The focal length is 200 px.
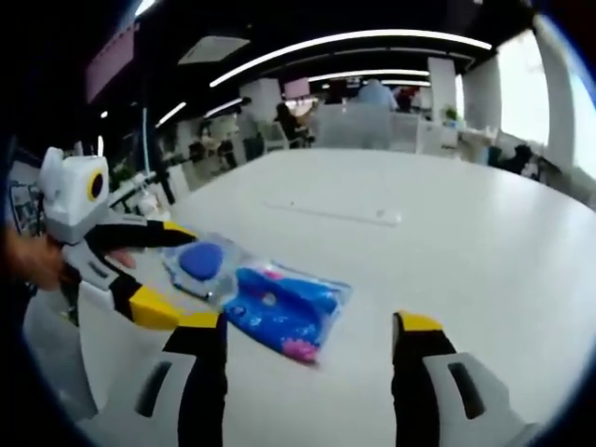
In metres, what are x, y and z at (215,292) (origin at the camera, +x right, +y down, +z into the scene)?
(-0.129, 0.094, 0.248)

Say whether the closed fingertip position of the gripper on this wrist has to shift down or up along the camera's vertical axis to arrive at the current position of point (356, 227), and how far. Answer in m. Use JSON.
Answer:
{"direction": "up", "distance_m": 0.054}

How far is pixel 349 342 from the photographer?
17.4 cm

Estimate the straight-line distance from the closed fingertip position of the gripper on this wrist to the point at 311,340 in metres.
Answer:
0.066

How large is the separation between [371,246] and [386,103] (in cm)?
238.3

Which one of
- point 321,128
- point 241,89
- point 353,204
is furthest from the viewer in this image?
point 241,89

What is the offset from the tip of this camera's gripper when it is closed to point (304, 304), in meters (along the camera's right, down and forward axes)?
(-0.013, 0.025, 0.066)

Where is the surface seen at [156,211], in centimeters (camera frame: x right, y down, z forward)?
(-36.0, -3.6, 37.4)

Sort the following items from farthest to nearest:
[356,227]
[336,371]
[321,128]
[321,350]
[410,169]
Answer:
[321,128], [410,169], [356,227], [321,350], [336,371]

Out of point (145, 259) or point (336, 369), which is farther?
point (145, 259)

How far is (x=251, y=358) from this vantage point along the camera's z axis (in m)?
0.168

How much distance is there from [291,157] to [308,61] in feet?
17.095

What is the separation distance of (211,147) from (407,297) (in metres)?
4.717

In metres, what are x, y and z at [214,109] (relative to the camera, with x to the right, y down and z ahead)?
(-2.729, -3.484, 4.637)

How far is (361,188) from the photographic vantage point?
47.6 cm

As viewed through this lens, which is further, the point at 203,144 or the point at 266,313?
the point at 203,144

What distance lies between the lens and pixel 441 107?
3457 millimetres

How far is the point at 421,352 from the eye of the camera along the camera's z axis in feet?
0.197

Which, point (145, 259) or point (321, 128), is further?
point (321, 128)

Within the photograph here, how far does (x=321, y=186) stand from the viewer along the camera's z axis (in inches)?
20.42

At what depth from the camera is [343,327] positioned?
0.625 feet

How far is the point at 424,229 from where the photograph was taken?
11.98 inches

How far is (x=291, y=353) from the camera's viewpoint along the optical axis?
0.531ft

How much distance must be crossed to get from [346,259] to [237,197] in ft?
1.316

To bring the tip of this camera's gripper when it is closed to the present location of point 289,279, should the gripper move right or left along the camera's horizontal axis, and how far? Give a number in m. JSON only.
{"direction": "left", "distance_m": 0.032}

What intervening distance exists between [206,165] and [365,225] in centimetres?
537.8

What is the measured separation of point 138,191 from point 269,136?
2650 mm
